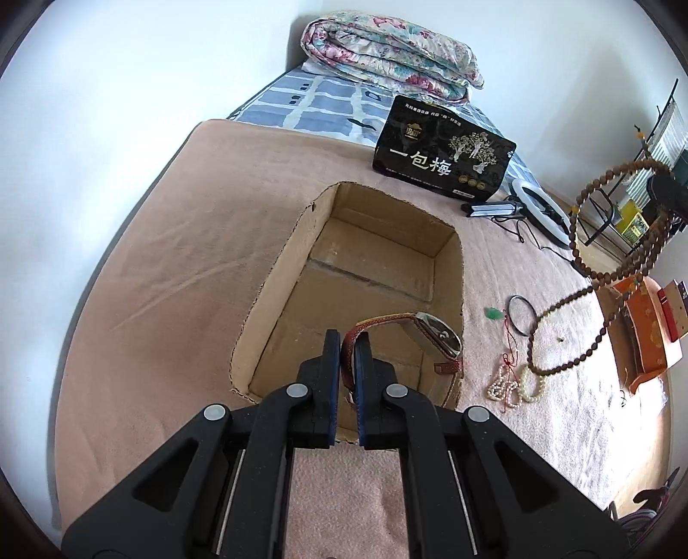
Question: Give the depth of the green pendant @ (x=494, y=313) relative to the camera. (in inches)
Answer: 12.9 in

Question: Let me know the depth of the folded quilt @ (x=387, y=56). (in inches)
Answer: 29.9 in

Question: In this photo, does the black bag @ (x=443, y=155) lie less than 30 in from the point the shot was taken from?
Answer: Yes

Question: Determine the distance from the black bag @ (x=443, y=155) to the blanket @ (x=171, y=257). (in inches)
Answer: 17.0 in

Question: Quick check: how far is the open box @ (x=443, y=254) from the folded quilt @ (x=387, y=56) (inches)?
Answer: 35.7 in

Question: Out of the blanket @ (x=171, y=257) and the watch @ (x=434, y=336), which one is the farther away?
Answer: The blanket

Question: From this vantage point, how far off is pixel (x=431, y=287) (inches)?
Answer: 12.5 in

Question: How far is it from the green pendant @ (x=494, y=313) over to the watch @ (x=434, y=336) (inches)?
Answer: 10.8 in

